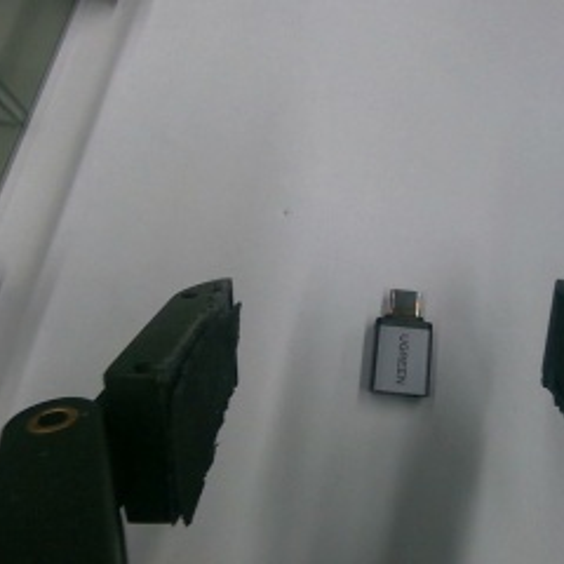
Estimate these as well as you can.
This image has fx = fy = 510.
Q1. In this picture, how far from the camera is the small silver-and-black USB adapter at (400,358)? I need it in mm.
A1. Maybe 125 mm.

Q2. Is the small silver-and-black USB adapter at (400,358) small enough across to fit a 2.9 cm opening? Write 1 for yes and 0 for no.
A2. 1

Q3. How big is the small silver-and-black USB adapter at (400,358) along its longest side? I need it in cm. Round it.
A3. Looks like 3 cm.

